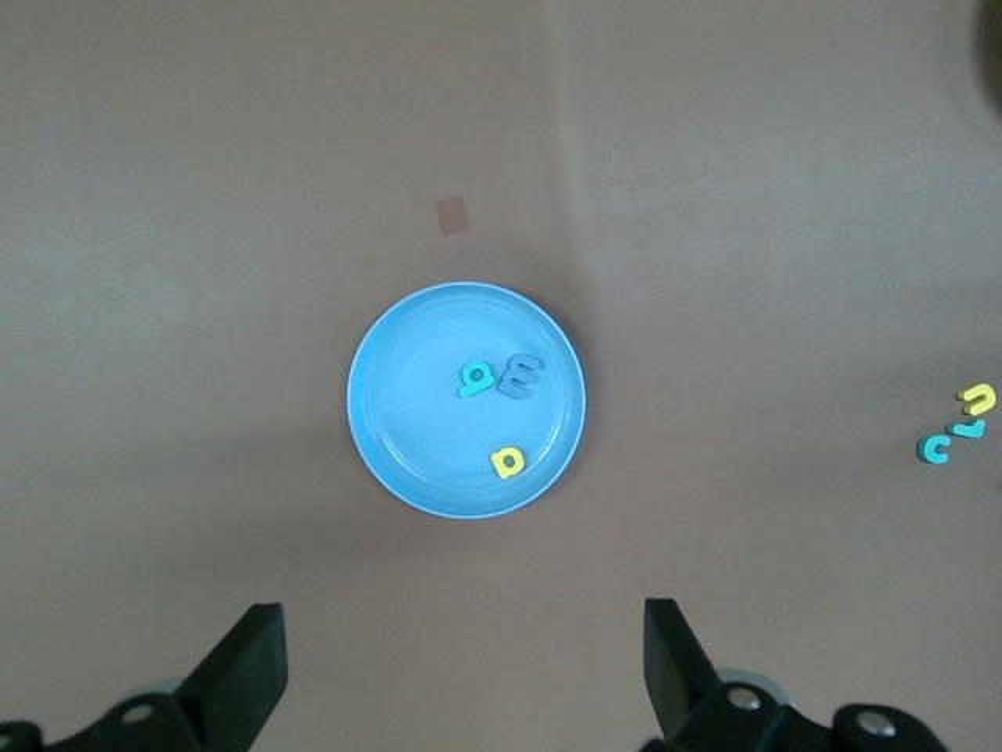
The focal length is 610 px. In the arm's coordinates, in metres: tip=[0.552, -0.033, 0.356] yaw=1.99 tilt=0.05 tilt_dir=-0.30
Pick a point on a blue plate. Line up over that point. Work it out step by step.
Blue plate: at (475, 455)
Where the gripper would land: (507, 403)
Offset right in the image ≈ -0.029 m
Offset up in the image ≈ -0.045 m
Image right, in the arm's axes = (cos(yaw), sin(yaw)) = (cos(1.99), sin(1.99)) = (-0.407, 0.913)
Image up, in the arm's axes = (-sin(yaw), cos(yaw)) = (-0.913, -0.407)
Move = offset right × image right + offset up × image up = -0.029 × (-0.407, 0.913) + (-0.045) × (-0.913, -0.407) = (0.053, -0.008) m
New position = tip + move = (0.552, -0.033) + (0.053, -0.008) = (0.605, -0.041) m
Distance to move = √(0.053² + (-0.008)²) = 0.054 m
Lined up before the move (within 0.02 m)? 0.054 ≥ 0.02, so no
